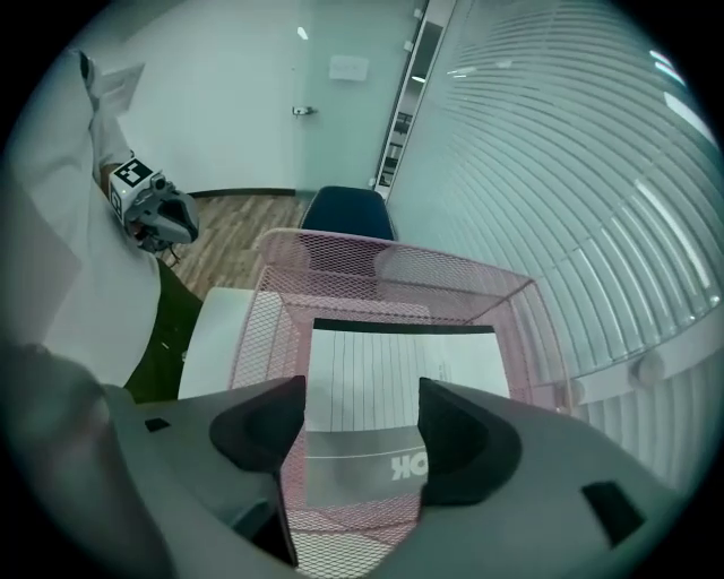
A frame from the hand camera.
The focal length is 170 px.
Question: In three-dimensional space, how far apart are the surface at <339, 134> and the surface at <277, 187>, in cm? Number only.
Answer: 95

Question: Please report the distance between the lens and the surface at <243, 273>. Give it in cm. Number only.
Answer: 120

Question: is the surface at <363, 137> behind the surface at <455, 209> depth-wise
Answer: Yep.

Question: Please report the distance between the lens and the surface at <277, 187>. Give it in cm. Number only.
Answer: 174

Question: i need the depth for the surface at <347, 137>
Give it in cm. Number only.
Answer: 133

Question: Compute the depth of the surface at <341, 148> in camera coordinates. Give it in cm. Number only.
Answer: 142

Question: What's the camera depth reading for the surface at <339, 134>, in cm? Number only.
Answer: 130

Question: If you stretched a string from the surface at <363, 137> straight to the surface at <455, 209>, how long would it be, in cm? Number only.
Answer: 156

